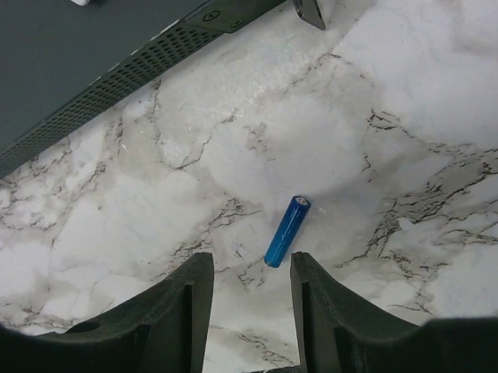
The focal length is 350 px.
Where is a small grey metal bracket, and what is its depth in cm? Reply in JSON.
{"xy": [314, 17], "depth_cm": 13.3}
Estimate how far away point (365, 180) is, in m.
0.170
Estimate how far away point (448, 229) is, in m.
0.165
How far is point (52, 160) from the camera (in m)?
0.237
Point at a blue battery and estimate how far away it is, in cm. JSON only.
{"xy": [298, 207], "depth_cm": 17.9}
